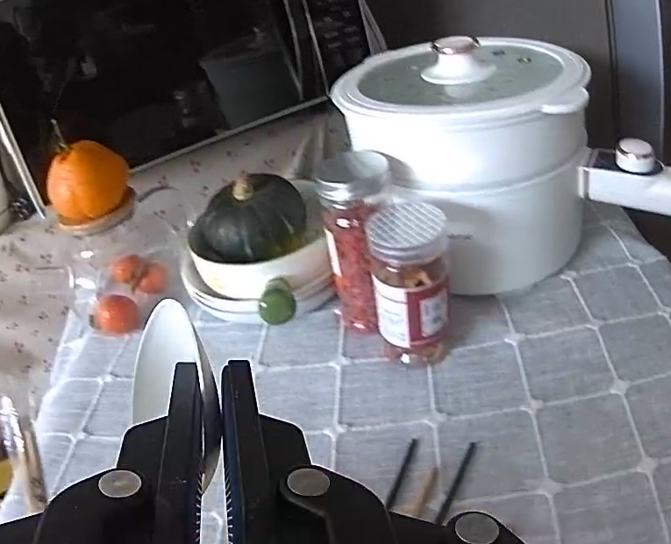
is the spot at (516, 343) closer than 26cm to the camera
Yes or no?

no

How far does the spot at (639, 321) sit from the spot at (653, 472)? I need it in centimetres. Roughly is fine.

approximately 15cm

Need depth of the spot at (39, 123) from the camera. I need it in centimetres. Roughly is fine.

approximately 49cm

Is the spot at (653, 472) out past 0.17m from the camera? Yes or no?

yes

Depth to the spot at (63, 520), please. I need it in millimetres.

approximately 66mm

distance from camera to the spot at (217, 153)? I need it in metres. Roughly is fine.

approximately 0.64m

